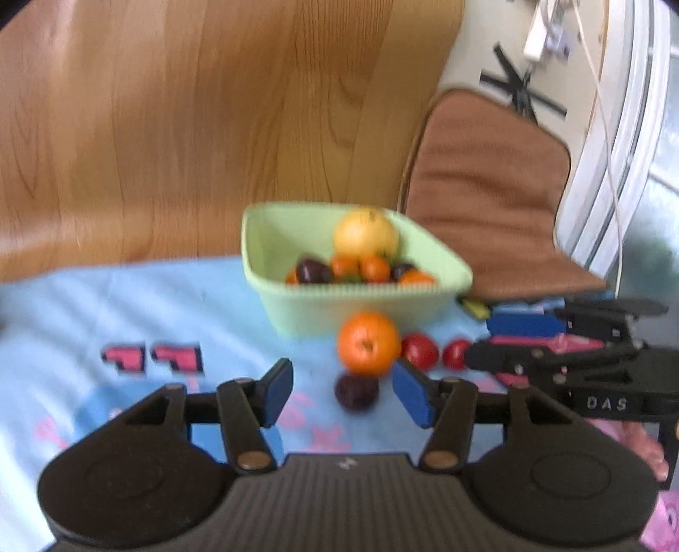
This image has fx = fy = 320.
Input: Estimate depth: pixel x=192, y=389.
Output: 16.8 centimetres
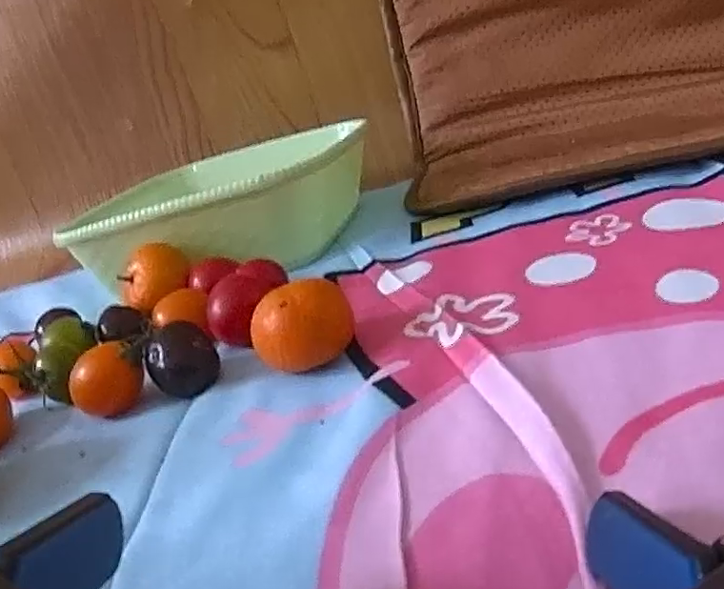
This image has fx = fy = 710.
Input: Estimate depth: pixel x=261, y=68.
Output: 51.5 centimetres
